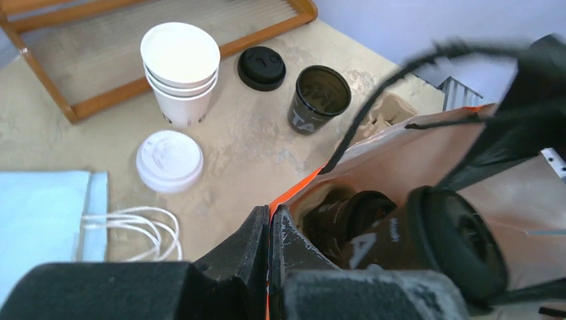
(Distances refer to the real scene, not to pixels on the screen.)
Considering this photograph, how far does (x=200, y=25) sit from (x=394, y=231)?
509 millimetres

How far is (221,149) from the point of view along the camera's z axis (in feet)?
1.501

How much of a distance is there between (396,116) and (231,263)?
0.531 meters

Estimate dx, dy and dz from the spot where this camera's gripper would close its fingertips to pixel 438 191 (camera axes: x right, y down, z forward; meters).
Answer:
(0.112, -0.005, 0.049)

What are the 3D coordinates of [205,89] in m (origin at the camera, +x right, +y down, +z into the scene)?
(-0.101, -0.092, 0.356)

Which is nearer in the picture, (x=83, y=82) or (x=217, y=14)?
(x=83, y=82)

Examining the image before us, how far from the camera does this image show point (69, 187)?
0.357m

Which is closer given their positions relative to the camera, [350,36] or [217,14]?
[217,14]

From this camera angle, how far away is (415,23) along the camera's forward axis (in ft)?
1.993

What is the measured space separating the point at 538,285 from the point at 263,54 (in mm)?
487

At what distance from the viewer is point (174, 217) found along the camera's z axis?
1.282ft

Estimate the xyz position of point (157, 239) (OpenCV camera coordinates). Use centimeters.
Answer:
(-17.2, 10.2, 37.9)

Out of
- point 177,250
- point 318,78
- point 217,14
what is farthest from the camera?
point 217,14

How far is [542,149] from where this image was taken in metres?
0.184

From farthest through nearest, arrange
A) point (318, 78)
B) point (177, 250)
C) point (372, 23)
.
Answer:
point (372, 23), point (318, 78), point (177, 250)

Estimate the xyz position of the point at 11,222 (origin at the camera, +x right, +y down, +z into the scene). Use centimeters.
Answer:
(-32.0, 6.9, 32.9)

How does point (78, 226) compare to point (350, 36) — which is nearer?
point (78, 226)

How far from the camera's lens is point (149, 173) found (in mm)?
383

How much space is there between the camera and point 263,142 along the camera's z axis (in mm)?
484

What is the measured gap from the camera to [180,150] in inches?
16.07

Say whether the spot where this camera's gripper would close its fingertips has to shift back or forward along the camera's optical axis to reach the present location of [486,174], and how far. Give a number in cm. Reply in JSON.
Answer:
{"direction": "forward", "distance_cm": 4.7}

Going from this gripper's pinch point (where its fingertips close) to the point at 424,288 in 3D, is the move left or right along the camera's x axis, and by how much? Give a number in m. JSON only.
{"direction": "right", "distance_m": 0.023}

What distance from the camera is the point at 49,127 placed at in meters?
0.393

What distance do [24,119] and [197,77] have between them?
26.6 centimetres

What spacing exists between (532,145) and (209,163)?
38.2 cm

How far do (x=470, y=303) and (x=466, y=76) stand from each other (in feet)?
2.165

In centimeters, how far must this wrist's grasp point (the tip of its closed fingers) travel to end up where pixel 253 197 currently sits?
30.0
